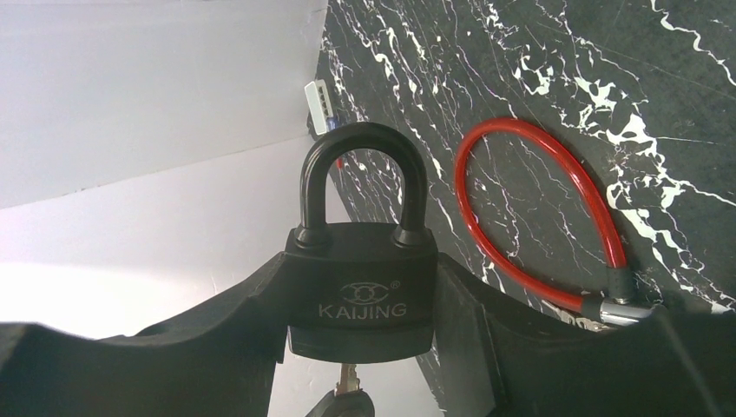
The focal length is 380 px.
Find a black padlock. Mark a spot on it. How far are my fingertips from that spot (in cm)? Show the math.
Where the fingertips would meet: at (363, 260), depth ≈ 14.9 cm
Black padlock: at (361, 265), depth ≈ 12.6 cm
Forward = object depth - fingertip depth = 12.6 - 14.9 = -2.3 cm
Right of the fingertips ≈ -0.1 cm
Down from the fingertips ≈ -0.1 cm
Distance = √(forward² + right² + down²) = √((-2.3)² + (-0.1)² + (-0.1)²) = 2.3 cm
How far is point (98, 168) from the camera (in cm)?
75.7
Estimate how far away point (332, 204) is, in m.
0.92
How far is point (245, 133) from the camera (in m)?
0.86
